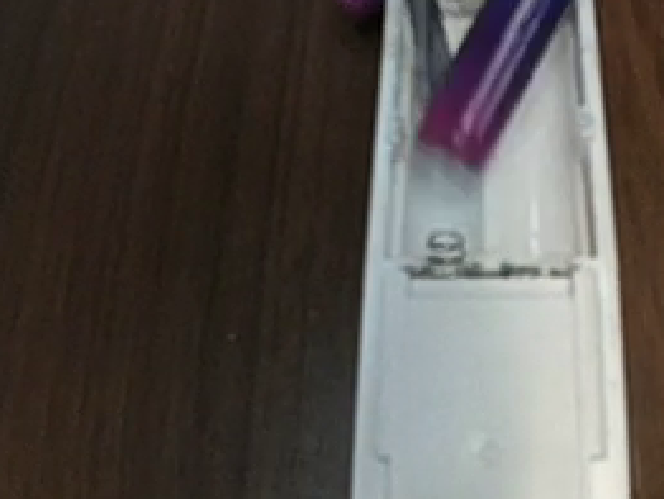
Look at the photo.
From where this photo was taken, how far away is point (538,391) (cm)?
The depth is 8.8 cm.
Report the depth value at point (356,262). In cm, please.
It's 12.9 cm away.
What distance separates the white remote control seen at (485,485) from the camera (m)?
Approximately 0.084 m.
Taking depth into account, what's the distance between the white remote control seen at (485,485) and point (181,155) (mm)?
Best guess: 89 mm.
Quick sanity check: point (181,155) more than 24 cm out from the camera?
No
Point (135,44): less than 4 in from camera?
No
